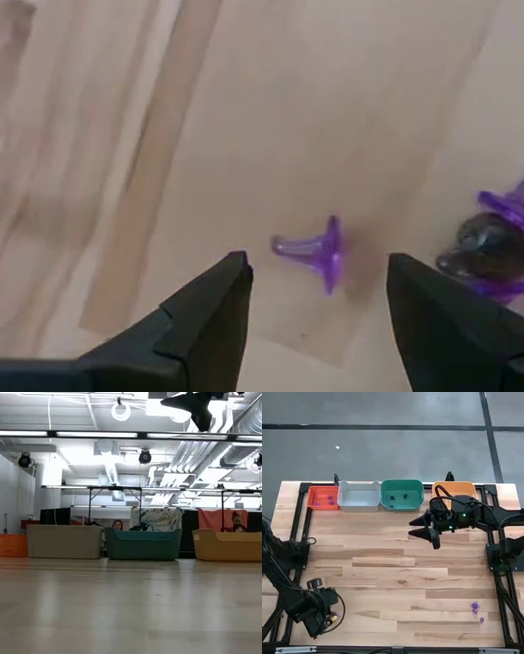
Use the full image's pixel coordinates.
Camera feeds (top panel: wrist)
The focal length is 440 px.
For the fingers to point straight at the dark trinket near (494, 239), how much horizontal and vertical travel is needed? Answer in mm. Answer: Right by 49 millimetres; up by 3 millimetres
Could you estimate how far the single purple trinket near (308, 245) is from the fingertips of the gripper? Answer in mm. Answer: Approximately 27 millimetres
How far in front of the tool tip does the dark trinket near (494, 239) sit along the approach axis, ignoring sideways offset? Answer in mm. Answer: Approximately 14 millimetres
